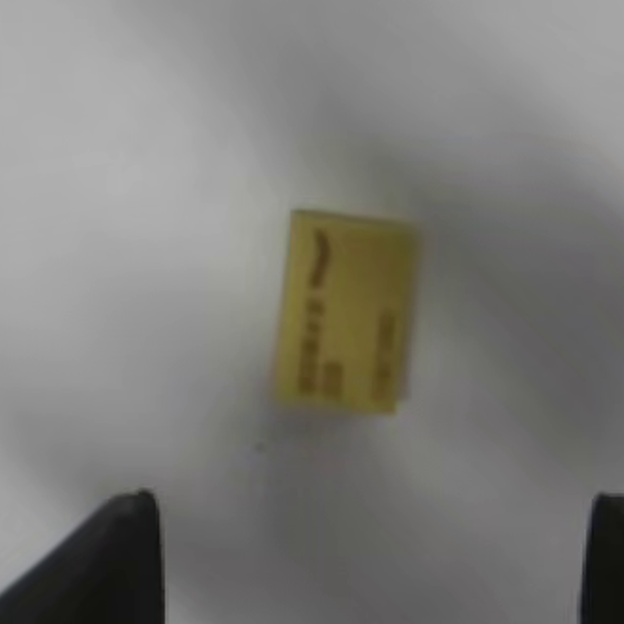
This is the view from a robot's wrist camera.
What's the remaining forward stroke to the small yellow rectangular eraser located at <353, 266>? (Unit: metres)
0.044 m forward.
